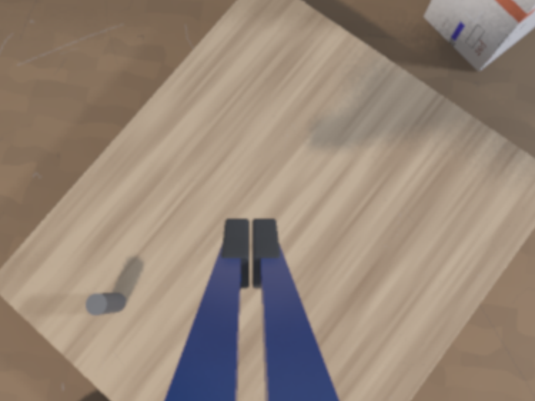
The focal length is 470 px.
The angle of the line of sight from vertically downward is 11°.
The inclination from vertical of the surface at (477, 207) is 90°.
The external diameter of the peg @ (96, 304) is 0.009m.
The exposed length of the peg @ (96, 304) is 0.024m.
